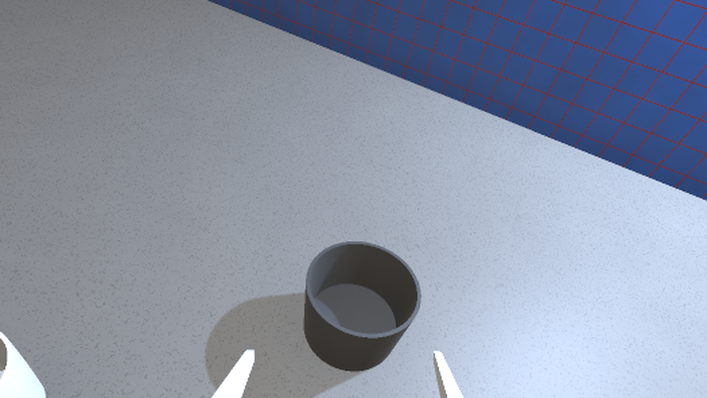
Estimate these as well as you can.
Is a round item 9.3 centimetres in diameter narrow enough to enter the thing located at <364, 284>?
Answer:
No
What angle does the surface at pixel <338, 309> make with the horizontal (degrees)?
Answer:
0
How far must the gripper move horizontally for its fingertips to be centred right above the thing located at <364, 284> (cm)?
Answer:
6.3
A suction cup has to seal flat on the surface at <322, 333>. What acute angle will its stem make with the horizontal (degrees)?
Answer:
4
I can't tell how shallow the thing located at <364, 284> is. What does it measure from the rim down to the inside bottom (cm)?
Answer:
3.6
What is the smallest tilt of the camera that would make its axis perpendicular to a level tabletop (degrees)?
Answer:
50
